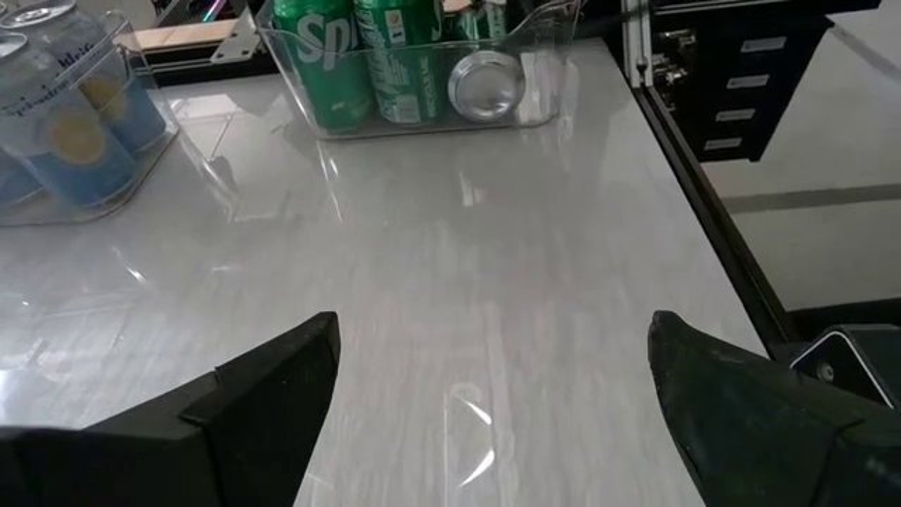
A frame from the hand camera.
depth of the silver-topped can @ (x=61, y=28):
0.34 m
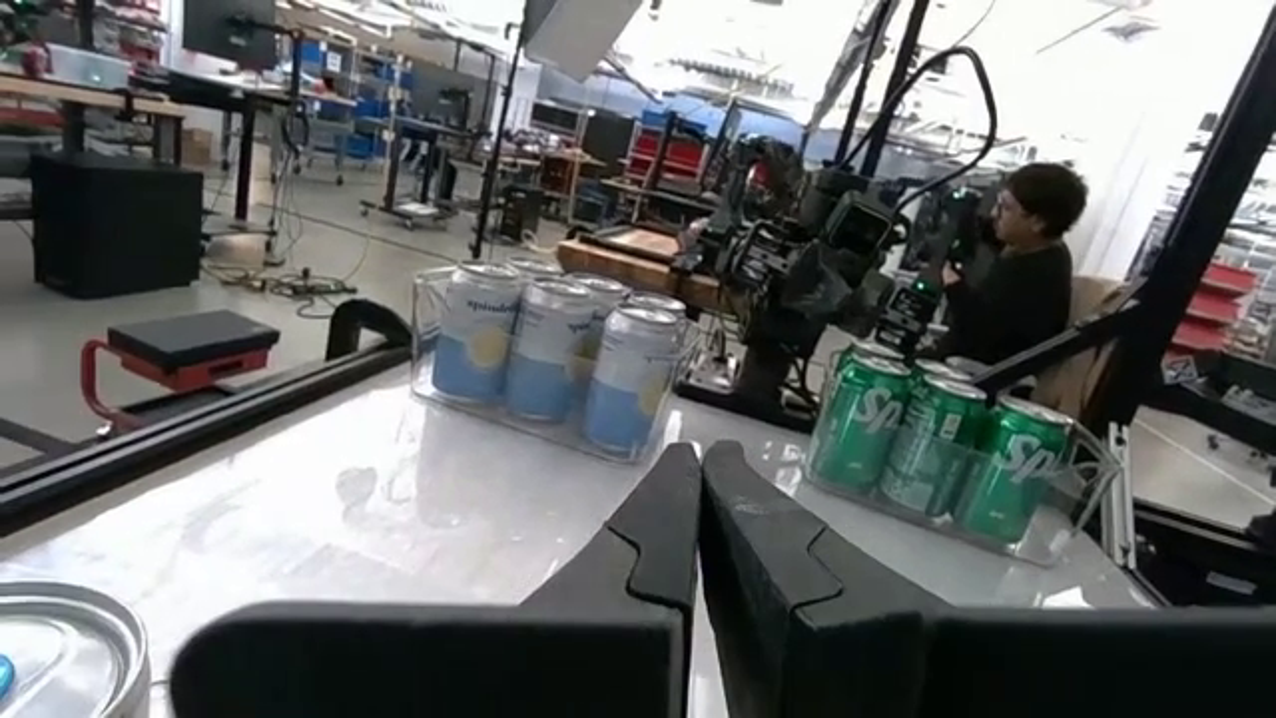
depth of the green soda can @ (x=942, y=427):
0.57 m
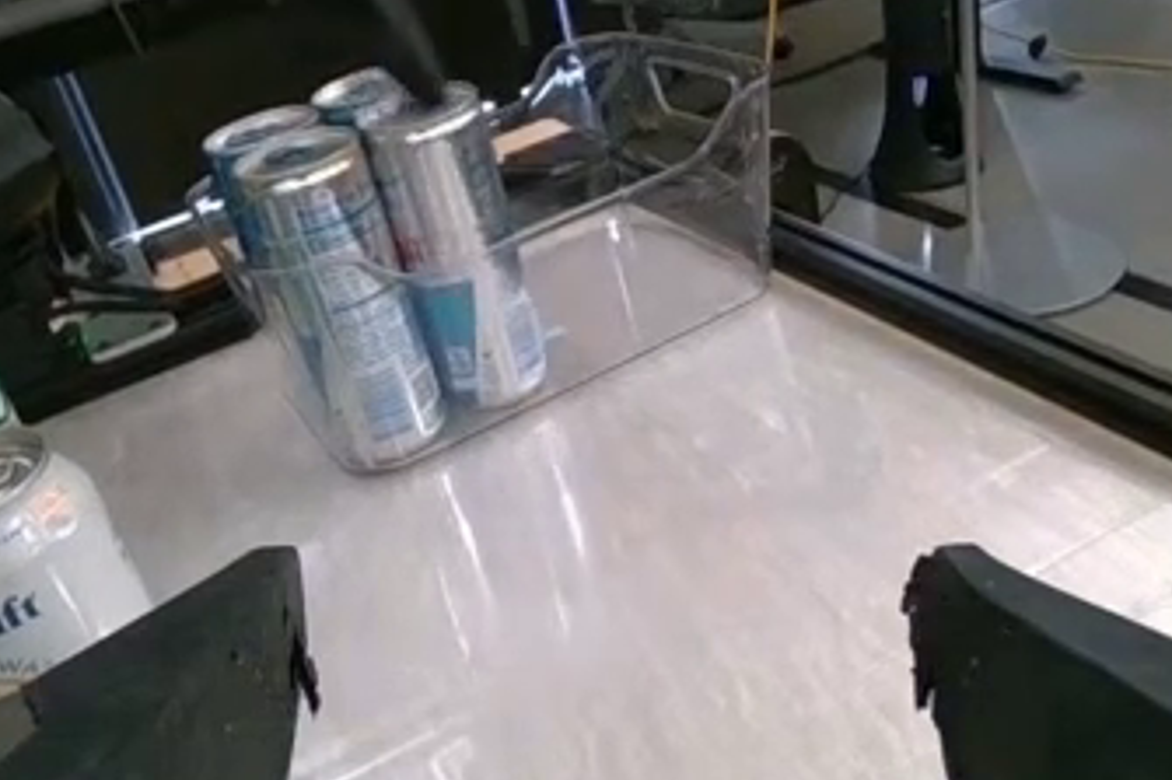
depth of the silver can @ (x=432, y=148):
0.45 m
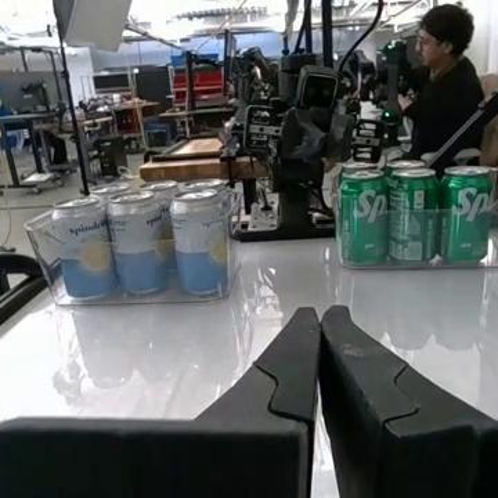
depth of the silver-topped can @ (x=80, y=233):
0.54 m
